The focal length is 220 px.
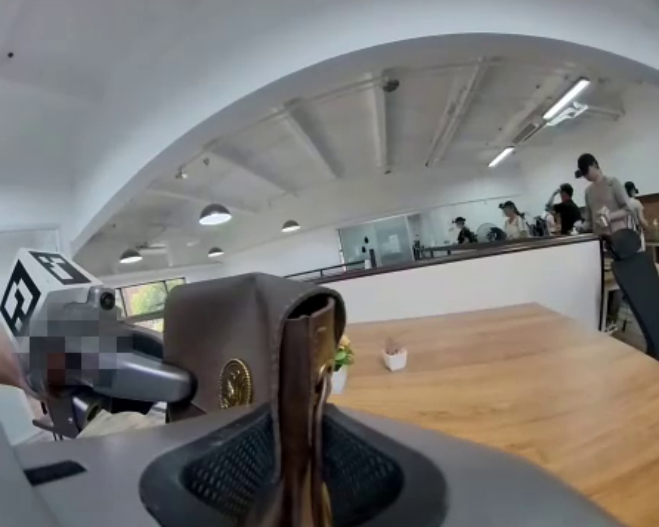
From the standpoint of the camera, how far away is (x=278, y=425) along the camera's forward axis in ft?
0.276

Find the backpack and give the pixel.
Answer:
(231, 341)

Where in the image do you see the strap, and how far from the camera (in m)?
[290,481], 0.078 m

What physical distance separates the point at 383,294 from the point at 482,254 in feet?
1.609

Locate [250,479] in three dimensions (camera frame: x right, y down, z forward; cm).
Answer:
(-3.1, 8.9, 6.3)

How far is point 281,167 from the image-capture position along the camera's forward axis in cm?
486.7

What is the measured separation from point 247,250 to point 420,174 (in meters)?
5.519

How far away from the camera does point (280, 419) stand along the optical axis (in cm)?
8.6

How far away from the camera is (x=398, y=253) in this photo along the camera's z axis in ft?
20.937

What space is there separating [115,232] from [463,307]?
22.416 feet

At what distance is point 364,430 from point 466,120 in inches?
222.99

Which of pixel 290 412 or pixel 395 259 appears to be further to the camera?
pixel 395 259

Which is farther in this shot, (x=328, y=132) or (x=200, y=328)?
(x=328, y=132)

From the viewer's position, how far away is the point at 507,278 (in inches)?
35.07

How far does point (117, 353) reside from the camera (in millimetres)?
115

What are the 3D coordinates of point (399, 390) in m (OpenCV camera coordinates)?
(0.168, 0.286, 0.455)

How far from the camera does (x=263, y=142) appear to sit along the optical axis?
150.08 inches

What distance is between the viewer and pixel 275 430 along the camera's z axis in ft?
0.273

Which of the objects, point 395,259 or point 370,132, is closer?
point 370,132
